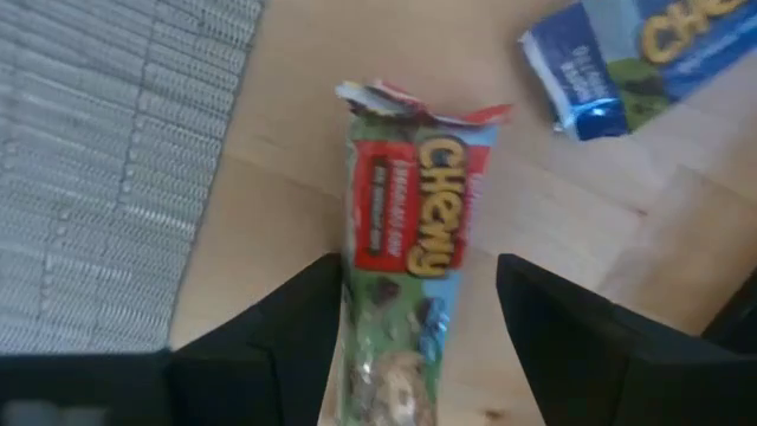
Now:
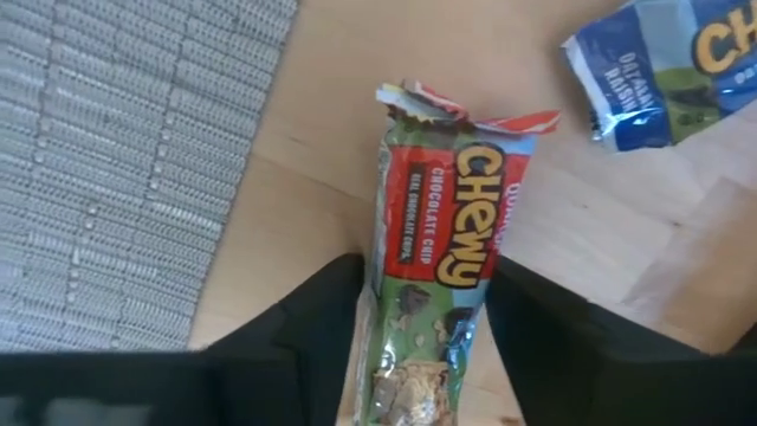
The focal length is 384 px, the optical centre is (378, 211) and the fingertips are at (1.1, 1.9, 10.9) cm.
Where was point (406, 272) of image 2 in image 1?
[375, 264]
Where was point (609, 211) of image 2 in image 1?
[576, 200]
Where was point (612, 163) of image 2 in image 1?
[575, 154]
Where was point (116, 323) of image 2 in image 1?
[92, 329]
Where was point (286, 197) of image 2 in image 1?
[259, 196]
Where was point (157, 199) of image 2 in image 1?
[130, 202]
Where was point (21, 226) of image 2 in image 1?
out of view
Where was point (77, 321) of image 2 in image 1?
[52, 328]
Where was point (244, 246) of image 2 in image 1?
[219, 247]
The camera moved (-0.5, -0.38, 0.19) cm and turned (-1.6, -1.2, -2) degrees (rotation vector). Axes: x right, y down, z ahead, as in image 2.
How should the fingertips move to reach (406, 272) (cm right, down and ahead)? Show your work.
In image 1: (375, 264)
Lens distortion: small
Without the rotation = (375, 264) rotated by (1.6, 1.2, 2) degrees = (381, 253)
Disparity in x = 381 - 406 = -25 px
Pixels from centre = 381 - 378 = 3 px
Depth = (focal length * move right - pixels from centre * move ahead) / disparity = (384 * (-0.5) - 3 * 0.19) / (-25) = (-192 - 0.57) / (-25) = -192.57 / (-25) = 7.7 cm
Right of the camera = (x - centre x) * depth / focal length = (406 - 378) * 7.7 / 384 = 0.6 cm
Down from the camera = (y - centre y) * depth / focal length = (272 - 211) * 7.7 / 384 = 1.2 cm
Offset = (right, down, depth) - fingertips = (0.6, 1.2, 7.7) - (1.1, 1.9, 10.9) = (-0.5, -0.7, -3.2) cm
Between the fingers? maybe
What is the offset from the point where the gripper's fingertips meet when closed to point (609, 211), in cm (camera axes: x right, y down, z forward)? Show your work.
In image 1: (576, 200)
Lens distortion: small
Without the rotation = (576, 200) rotated by (1.6, 1.2, 2) degrees = (587, 196)
Disparity in x = 587 - 609 = -22 px
Pixels from centre = 587 - 378 = 209 px
Depth = (focal length * move right - pixels from centre * move ahead) / disparity = (384 * (-0.5) - 209 * 0.19) / (-22) = (-192 - 39.71) / (-22) = -231.71 / (-22) = 10.5 cm
Right of the camera = (x - centre x) * depth / focal length = (609 - 378) * 10.5 / 384 = 6.3 cm
Down from the camera = (y - centre y) * depth / focal length = (211 - 211) * 10.5 / 384 = 0.0 cm
Offset = (right, down, depth) - fingertips = (6.3, 0.0, 10.5) - (1.1, 1.9, 10.9) = (5.2, -1.9, -0.4) cm
Between the fingers? no
